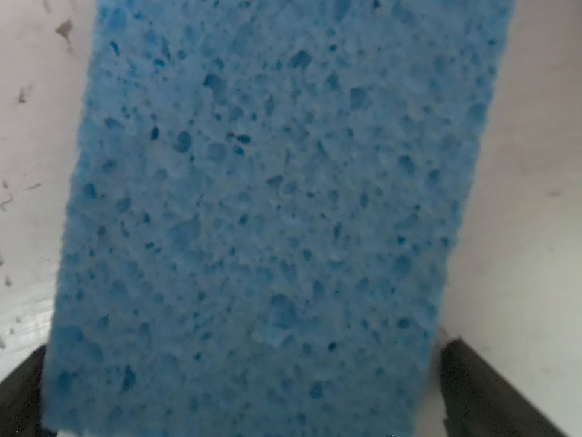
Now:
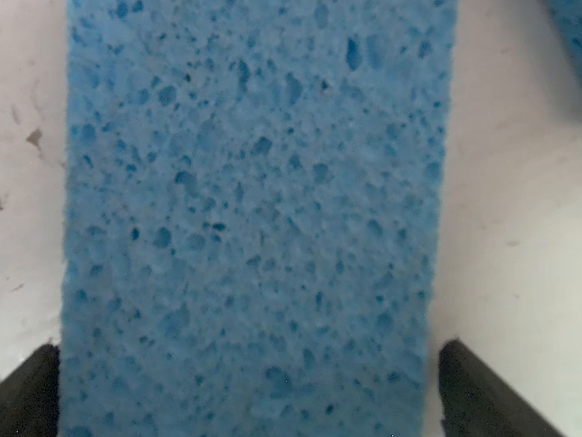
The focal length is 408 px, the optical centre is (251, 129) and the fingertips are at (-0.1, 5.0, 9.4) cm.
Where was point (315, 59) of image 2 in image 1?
out of view
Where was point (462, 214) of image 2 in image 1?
[504, 158]
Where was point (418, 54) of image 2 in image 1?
out of view
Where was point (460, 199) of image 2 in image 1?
[503, 142]
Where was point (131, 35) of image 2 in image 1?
out of view
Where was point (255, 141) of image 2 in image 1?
[293, 54]
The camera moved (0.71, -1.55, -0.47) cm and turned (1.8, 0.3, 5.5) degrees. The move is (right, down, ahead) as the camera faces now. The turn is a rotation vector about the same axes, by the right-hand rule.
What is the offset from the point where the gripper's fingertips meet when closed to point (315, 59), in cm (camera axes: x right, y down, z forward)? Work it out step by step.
Same point in image 1: out of view, so can't triangulate
Depth ≈ 7.7 cm
Right of the camera = (x - centre x) × depth / focal length = (315 - 251) × 7.7 / 408 = 1.2 cm
Down from the camera = (y - centre y) × depth / focal length = (59 - 129) × 7.7 / 408 = -1.3 cm
Offset = (right, down, depth) - fingertips = (1.2, -1.3, 7.7) - (-0.1, 5.0, 9.4) = (1.3, -6.3, -1.7) cm
Is that point where the fingertips would close? no
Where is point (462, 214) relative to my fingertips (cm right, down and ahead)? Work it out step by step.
Same point in image 1: (504, 158)
Lens distortion: small
Without the rotation = (504, 158) rotated by (-1.8, -0.3, -5.5) degrees = (504, 147)
Disparity in y = 147 - 214 = -67 px
Pixels from centre = 147 - 129 = 18 px
Depth = (focal length × move down - pixels from centre × move ahead) / disparity = (408 × (-1.55) - 18 × (-0.47)) / (-67) = (-632.4 - (-8.46)) / (-67) = -623.94 / (-67) = 9.3 cm
Right of the camera = (x - centre x) × depth / focal length = (462 - 251) × 9.3 / 408 = 4.8 cm
Down from the camera = (y - centre y) × depth / focal length = (214 - 129) × 9.3 / 408 = 1.9 cm
Offset = (right, down, depth) - fingertips = (4.8, 1.9, 9.3) - (-0.1, 5.0, 9.4) = (4.9, -3.1, -0.1) cm
Is that point where the fingertips would close? no
